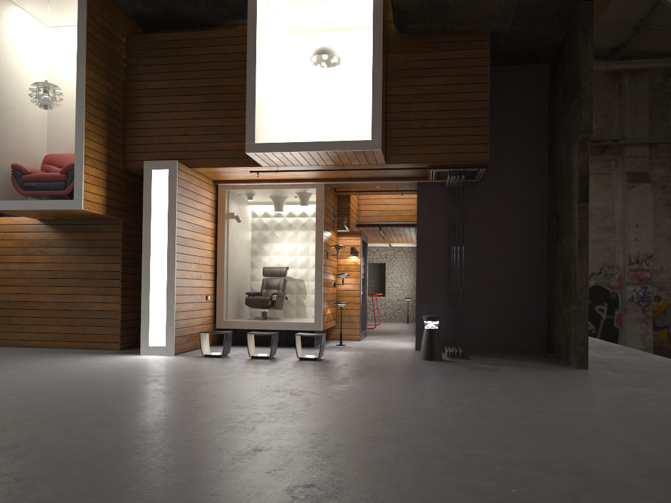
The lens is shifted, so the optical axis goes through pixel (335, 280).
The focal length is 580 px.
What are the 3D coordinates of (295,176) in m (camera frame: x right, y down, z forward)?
(-0.70, -1.84, 10.25)

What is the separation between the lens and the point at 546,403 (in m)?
5.59

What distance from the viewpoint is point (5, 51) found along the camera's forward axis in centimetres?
908

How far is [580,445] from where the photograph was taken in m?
4.06

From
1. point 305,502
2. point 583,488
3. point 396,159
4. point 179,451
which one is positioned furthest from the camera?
point 396,159

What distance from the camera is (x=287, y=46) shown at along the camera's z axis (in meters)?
10.2

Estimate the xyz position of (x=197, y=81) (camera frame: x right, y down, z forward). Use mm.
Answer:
(-2294, -3311, 9654)

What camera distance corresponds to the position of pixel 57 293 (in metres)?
9.97

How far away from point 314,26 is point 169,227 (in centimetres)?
432

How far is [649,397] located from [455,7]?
5735 millimetres

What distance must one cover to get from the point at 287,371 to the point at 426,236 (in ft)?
13.6

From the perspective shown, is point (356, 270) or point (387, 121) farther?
point (356, 270)

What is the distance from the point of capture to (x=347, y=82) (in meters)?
10.1

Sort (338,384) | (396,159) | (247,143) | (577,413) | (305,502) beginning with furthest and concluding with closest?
(396,159)
(247,143)
(338,384)
(577,413)
(305,502)

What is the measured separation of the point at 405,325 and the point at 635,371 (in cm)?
999

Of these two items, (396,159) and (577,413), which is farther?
(396,159)

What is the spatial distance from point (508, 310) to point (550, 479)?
7.15m

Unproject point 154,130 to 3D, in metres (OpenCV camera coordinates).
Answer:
(-3.04, -2.52, 9.75)

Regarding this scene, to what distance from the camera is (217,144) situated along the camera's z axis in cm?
958

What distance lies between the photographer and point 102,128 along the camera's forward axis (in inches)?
362

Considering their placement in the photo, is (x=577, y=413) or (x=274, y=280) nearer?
(x=577, y=413)

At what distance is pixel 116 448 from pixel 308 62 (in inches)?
319

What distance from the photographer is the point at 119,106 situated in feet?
31.8
